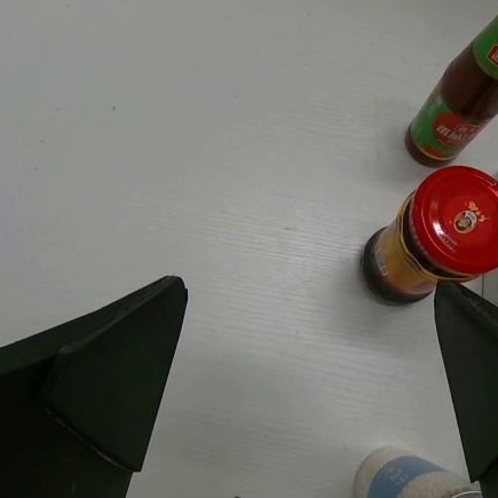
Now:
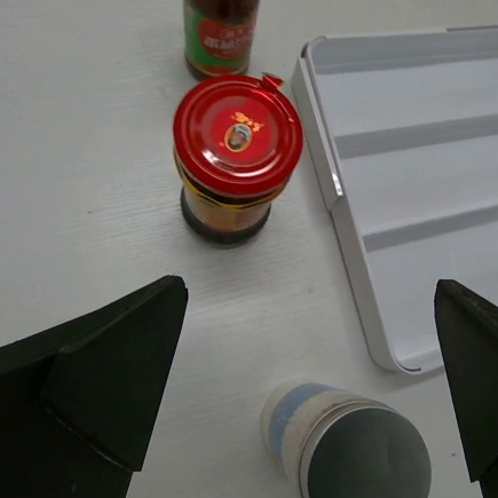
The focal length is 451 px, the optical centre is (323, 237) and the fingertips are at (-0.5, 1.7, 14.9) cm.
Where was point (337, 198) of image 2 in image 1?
out of view
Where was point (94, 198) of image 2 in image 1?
[294, 218]
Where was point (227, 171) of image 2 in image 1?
[446, 245]
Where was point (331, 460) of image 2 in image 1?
out of view
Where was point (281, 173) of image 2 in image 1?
[487, 264]
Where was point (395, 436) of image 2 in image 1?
out of view
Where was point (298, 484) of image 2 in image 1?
out of view
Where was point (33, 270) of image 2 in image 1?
[228, 258]
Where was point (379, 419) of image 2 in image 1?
out of view
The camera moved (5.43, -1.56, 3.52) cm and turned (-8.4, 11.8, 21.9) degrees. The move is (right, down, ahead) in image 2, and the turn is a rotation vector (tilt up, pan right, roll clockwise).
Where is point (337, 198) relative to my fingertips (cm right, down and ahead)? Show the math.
Same point in image 1: out of view, so can't triangulate
Depth by eye: about 34.0 cm
Right of the camera = (x - centre x) * depth / focal length = (337 - 323) * 34.0 / 451 = 1.1 cm
Down from the camera = (y - centre y) * depth / focal length = (198 - 237) * 34.0 / 451 = -2.9 cm
From the fingertips = (right, down, depth) - fingertips = (1.1, -2.9, 34.0) - (-0.5, 1.7, 14.9) = (1.6, -4.6, 19.1) cm
Between the fingers? no
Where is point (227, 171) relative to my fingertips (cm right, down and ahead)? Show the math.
Same point in image 1: (446, 245)
Lens distortion: small
Corrected for the turn = (446, 245) rotated by (8.4, -11.8, -21.9) degrees = (335, 152)
Shift in x = 335 - 227 = 108 px
Pixels from centre = 335 - 323 = 12 px
Depth = (focal length * move right - pixels from centre * move ahead) / shift = (451 * 5.43 - 12 * 3.52) / 108 = (2448.93 - 42.24) / 108 = 2406.69 / 108 = 22.3 cm
Right of the camera = (x - centre x) * depth / focal length = (227 - 323) * 22.3 / 451 = -4.7 cm
Down from the camera = (y - centre y) * depth / focal length = (171 - 237) * 22.3 / 451 = -3.3 cm
From the fingertips = (right, down, depth) - fingertips = (-4.7, -3.3, 22.3) - (-0.5, 1.7, 14.9) = (-4.2, -5.0, 7.4) cm
Between the fingers? no
